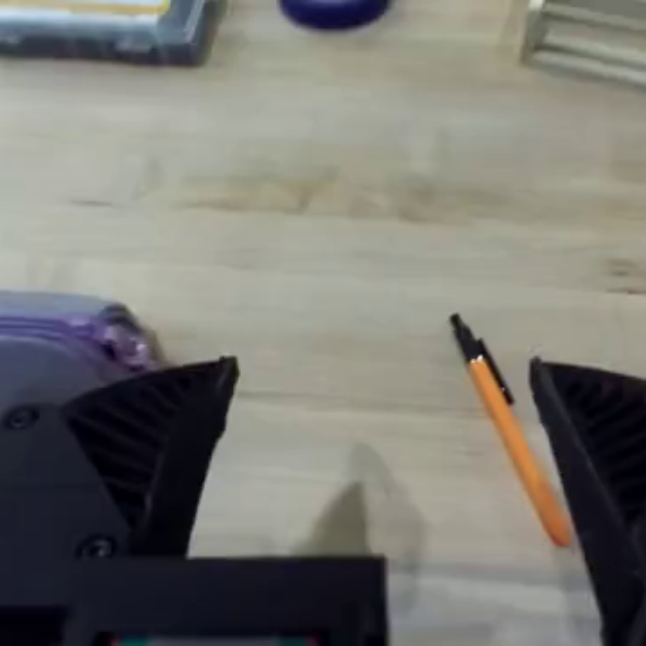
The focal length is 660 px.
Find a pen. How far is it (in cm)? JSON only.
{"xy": [490, 386], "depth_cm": 38.4}
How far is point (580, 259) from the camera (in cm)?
43.3
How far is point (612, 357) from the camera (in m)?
0.399
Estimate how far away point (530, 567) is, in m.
0.347
